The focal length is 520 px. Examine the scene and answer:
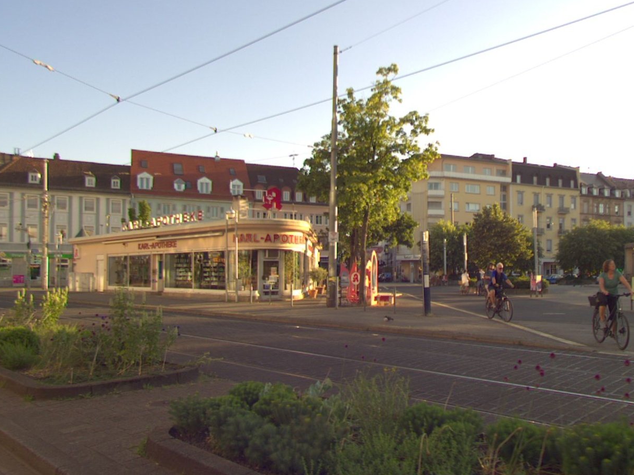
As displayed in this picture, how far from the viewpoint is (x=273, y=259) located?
27061 millimetres

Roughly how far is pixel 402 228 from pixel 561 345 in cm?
3371

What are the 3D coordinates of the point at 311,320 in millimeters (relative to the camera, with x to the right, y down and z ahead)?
(-164, 2659, 17139)

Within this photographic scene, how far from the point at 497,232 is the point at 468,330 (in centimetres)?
2484

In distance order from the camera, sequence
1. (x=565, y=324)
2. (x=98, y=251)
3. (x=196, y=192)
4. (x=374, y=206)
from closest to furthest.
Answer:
1. (x=565, y=324)
2. (x=374, y=206)
3. (x=98, y=251)
4. (x=196, y=192)

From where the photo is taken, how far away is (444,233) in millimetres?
57944

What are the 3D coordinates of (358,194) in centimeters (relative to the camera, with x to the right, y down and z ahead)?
(180, -174, 2207)

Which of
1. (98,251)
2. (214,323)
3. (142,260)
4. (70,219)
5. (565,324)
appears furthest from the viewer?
(70,219)

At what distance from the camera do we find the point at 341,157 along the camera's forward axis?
23286 mm

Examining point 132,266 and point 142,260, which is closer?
point 142,260

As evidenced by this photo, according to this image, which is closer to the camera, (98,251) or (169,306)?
(169,306)

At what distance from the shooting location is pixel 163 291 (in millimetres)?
32550

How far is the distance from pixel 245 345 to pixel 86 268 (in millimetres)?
33696

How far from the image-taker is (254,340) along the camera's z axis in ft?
38.2

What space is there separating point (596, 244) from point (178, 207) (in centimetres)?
5339

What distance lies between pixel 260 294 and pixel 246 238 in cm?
291

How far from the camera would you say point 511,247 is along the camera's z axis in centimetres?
3659

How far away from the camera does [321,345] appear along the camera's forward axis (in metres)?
10.9

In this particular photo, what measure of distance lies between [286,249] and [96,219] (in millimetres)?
47557

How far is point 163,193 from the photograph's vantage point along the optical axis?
230 feet

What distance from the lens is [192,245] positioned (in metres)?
30.1

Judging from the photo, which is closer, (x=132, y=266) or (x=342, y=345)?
(x=342, y=345)

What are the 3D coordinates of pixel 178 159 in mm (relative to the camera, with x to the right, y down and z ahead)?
(-19190, -10609, 76554)
